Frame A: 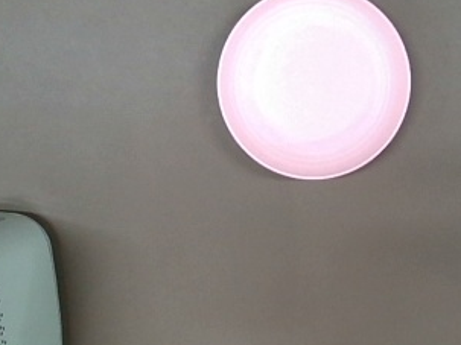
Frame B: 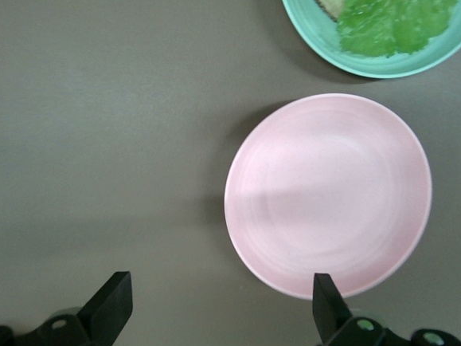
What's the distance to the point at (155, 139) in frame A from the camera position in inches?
approximately 26.0 in
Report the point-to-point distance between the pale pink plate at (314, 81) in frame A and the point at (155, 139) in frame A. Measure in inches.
approximately 7.3 in
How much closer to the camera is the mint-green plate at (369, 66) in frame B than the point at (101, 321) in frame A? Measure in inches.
16.1 in
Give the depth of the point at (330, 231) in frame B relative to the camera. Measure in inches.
approximately 12.7 in
